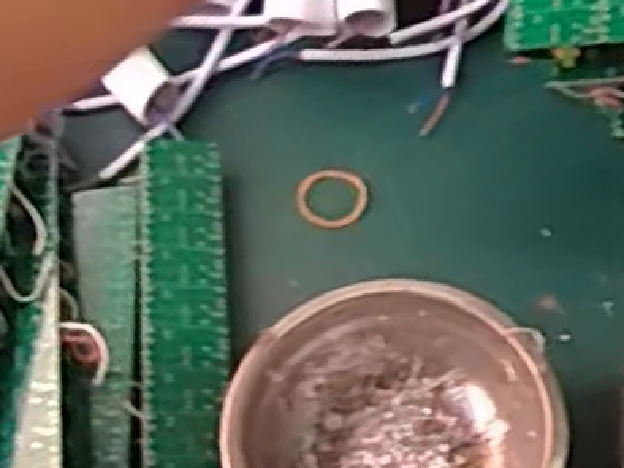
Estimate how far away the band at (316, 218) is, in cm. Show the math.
Endpoints: (294, 199), (369, 199)
Physical size ≈ 3.6 cm
Size in pixels = 369 − 294 = 75 px
Focal length ≈ 1130 px
Depth = focal length × physical size / size in pixels = 1130 × 3.6 / 75 = 54.2 cm
